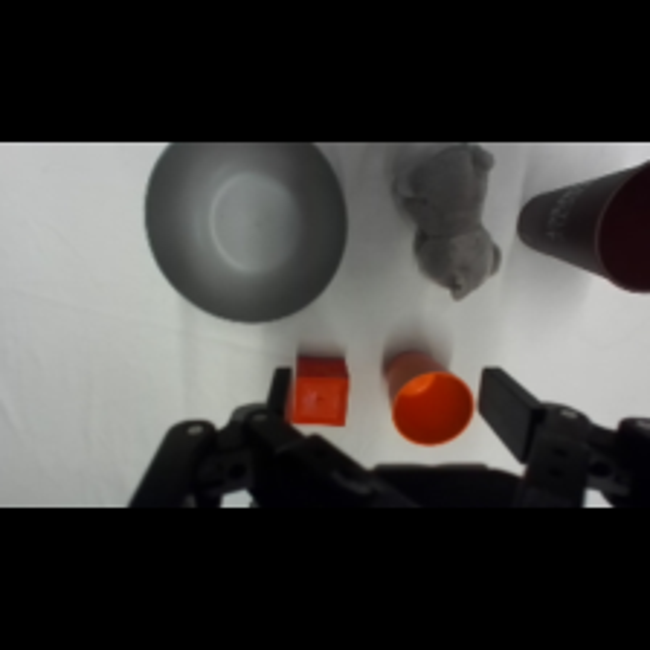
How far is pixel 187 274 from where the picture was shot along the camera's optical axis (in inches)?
13.45

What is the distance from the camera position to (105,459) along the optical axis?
0.448m

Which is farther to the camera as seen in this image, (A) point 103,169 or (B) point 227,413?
(B) point 227,413

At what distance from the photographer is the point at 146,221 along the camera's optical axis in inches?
12.10

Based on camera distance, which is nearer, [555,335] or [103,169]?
[103,169]

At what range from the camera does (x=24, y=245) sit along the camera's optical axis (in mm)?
366

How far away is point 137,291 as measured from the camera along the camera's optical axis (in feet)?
1.255

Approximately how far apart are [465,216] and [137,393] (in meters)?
0.406

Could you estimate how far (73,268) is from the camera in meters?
0.374

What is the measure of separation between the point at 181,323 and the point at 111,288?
8.1 cm

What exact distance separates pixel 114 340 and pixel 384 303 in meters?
0.309

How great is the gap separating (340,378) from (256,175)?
22.2 cm

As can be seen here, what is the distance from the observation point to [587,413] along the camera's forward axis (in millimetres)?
445

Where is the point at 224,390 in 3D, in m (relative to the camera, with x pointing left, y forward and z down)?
(0.121, 0.421, 0.073)

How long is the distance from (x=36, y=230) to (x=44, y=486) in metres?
0.330

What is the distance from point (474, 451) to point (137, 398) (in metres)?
0.428

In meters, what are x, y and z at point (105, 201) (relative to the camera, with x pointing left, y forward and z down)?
(0.223, 0.354, -0.129)

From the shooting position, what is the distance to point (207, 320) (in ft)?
1.293

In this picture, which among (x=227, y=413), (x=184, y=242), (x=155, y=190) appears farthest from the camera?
(x=227, y=413)

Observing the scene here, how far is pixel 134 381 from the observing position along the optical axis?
0.415 metres

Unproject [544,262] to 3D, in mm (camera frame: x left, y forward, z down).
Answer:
(-238, 384, -73)

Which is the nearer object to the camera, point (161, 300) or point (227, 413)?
point (161, 300)

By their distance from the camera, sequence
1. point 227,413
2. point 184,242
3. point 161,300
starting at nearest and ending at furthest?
1. point 184,242
2. point 161,300
3. point 227,413
